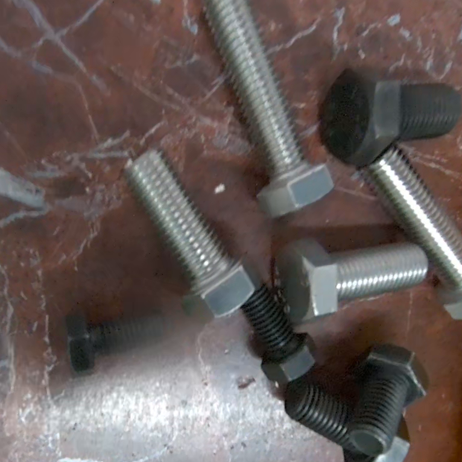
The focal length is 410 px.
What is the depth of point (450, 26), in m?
0.138
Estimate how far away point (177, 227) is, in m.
0.121
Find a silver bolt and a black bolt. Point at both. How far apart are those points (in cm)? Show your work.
Silver bolt: pixel (223, 281), depth ≈ 11.8 cm
Black bolt: pixel (376, 113), depth ≈ 11.5 cm
Offset in the image plane ≈ 6.2 cm
Depth offset = 11.8 - 11.5 = 0.3 cm
Straight-line distance = √(offset in the image plane² + depth offset²) = √(6.2² + 0.3²) = 6.2 cm
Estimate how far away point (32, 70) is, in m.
0.119
